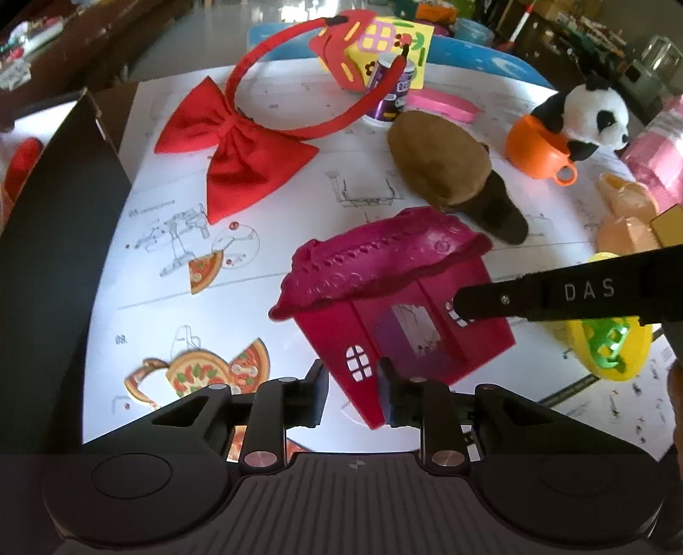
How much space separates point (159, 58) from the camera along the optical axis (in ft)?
3.527

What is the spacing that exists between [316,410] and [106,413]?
6.46 inches

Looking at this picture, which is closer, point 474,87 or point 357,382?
point 357,382

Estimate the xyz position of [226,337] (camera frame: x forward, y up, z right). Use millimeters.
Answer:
(182, -29, -78)

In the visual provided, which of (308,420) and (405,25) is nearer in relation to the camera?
(308,420)

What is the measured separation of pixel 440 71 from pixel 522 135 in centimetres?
16.6

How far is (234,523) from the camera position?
0.041 m

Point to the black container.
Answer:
[55,255]

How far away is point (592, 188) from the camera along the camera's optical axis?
326 mm

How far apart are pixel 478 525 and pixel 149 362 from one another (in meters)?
0.202

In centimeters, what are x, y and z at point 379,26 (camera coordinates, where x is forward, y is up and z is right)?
(22.7, 25.1, 2.3)

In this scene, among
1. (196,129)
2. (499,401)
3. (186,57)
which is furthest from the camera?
(186,57)

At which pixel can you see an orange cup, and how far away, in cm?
[532,150], 25.6 cm

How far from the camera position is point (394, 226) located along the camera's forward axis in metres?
0.166

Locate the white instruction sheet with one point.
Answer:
(284, 194)

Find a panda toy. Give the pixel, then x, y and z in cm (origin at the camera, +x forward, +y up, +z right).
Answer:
(589, 116), at (20.5, 16.3, 22.1)

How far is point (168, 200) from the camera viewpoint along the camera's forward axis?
0.722 feet

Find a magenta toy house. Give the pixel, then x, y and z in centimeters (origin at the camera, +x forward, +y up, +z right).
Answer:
(383,289), at (15.7, 0.0, 1.4)

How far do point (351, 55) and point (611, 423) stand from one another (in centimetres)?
41.0

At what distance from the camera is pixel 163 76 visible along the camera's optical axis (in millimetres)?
1012

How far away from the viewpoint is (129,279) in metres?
0.193

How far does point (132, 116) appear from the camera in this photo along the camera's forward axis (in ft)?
0.802

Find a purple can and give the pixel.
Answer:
(393, 97)
